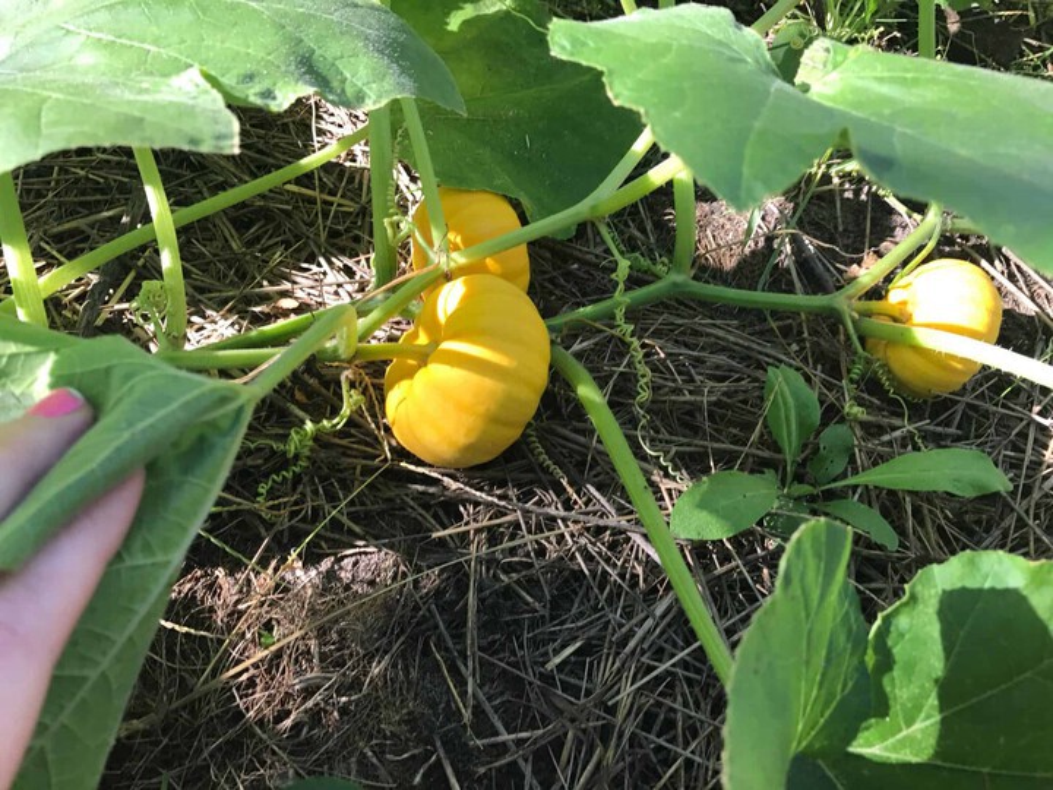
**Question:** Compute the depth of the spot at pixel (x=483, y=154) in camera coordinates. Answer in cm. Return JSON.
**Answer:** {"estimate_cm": 75.0}

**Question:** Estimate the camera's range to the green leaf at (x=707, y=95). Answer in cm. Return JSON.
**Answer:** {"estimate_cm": 52.2}

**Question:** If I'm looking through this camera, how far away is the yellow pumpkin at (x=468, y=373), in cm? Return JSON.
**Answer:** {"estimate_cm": 66.0}

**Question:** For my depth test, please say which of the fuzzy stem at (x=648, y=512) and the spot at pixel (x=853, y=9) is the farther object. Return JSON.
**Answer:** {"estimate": "spot at pixel (x=853, y=9)"}

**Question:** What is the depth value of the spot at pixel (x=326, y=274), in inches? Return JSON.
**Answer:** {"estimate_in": 30.3}

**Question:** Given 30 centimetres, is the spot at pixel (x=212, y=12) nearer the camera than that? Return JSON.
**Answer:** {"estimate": false}

